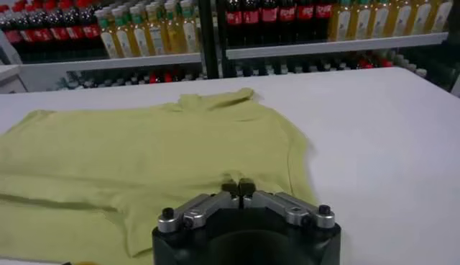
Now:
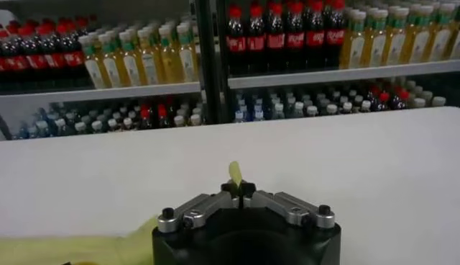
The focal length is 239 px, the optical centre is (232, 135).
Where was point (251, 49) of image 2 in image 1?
[247, 22]
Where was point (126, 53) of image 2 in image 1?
[136, 26]
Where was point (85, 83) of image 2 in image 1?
[101, 54]
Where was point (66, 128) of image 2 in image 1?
hidden
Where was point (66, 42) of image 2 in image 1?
[84, 15]
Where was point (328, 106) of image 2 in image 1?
hidden
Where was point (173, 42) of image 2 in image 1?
[177, 16]
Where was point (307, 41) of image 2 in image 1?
[297, 15]
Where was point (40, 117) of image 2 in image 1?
[62, 85]
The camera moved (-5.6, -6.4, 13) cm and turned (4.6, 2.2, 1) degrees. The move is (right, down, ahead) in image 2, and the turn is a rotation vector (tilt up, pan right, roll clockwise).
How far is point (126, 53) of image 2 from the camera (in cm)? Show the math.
Same point in image 1: (136, 26)
Lens distortion: small
Corrected for the turn = (136, 26) rotated by (-4.6, -2.2, -1) degrees = (127, 49)
Parallax in y = 49 − 53 = -4 px, too small to triangulate
Estimated depth ≈ 87.9 cm
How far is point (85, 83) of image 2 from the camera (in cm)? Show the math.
Same point in image 1: (101, 54)
Lens distortion: small
Corrected for the turn = (101, 54) rotated by (-4.6, -2.2, -1) degrees = (91, 76)
Parallax in y = 76 − 83 = -7 px, too small to triangulate
Estimated depth ≈ 93.7 cm
